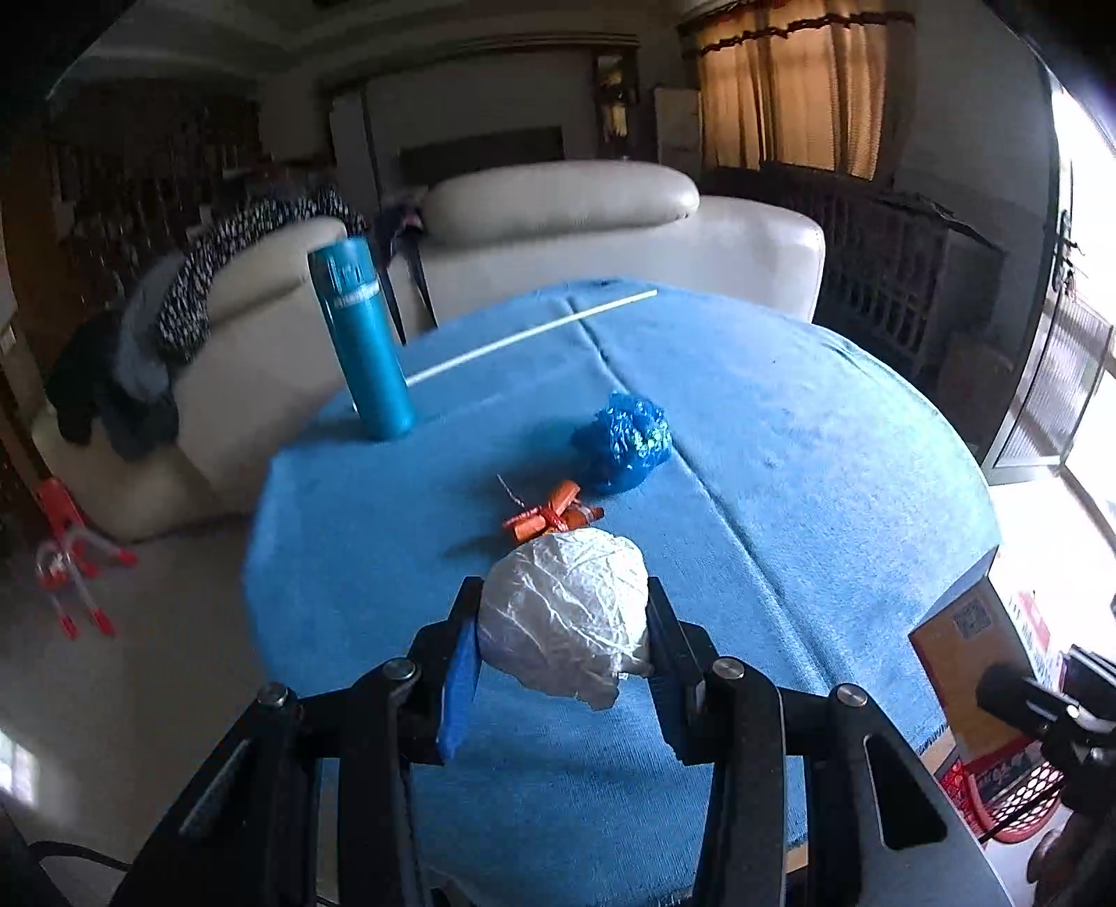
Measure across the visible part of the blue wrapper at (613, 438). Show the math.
Real size ≈ 6.1 cm
Edges: (594, 420), (649, 473)
Apparent size = √((649 - 594)² + (473 - 420)²) = 76 px
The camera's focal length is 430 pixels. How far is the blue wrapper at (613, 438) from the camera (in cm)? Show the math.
Depth = focal length · real size / apparent size = 430 · 6.1 / 76 = 34.5 cm
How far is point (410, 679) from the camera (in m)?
0.07
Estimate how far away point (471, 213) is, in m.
0.64
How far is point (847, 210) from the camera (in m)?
1.49
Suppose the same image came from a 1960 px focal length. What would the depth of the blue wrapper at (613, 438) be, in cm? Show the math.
Depth = focal length · real size / apparent size = 1960 · 6.1 / 76 = 157.3 cm
